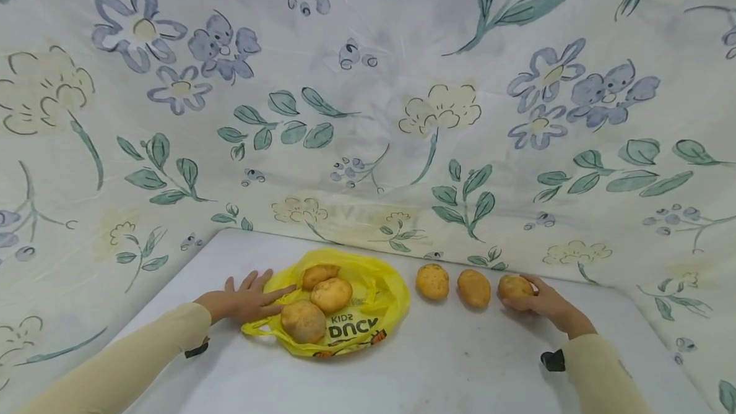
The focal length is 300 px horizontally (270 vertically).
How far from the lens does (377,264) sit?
1.978 feet

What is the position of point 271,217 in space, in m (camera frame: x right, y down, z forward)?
(-0.228, 0.027, 0.713)

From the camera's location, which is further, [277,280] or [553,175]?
[277,280]

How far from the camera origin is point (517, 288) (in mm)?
604

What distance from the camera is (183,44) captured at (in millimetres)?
448

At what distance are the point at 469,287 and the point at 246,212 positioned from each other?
1.769 feet

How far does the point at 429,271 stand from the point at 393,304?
0.13m

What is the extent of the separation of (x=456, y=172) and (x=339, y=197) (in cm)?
24.9

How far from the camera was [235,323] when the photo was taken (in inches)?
20.88

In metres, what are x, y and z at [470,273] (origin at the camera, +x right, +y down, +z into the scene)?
(0.221, 0.160, 0.640)

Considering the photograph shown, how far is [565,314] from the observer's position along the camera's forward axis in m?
0.51

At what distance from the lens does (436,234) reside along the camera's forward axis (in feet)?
2.17

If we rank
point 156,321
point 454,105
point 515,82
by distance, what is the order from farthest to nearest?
point 454,105 → point 515,82 → point 156,321

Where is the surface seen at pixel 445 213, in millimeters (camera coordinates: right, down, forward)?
(163, 16, 626)

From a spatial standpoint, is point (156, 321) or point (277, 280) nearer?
point (156, 321)

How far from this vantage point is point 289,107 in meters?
0.54

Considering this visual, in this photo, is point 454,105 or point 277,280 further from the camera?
point 277,280

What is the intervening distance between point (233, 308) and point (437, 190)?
424mm

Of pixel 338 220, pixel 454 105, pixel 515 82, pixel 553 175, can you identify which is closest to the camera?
pixel 515 82

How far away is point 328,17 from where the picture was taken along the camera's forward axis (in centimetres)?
44.0

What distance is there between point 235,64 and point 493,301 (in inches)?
27.68

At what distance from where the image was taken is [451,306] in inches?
24.35

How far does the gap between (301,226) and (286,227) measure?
39mm
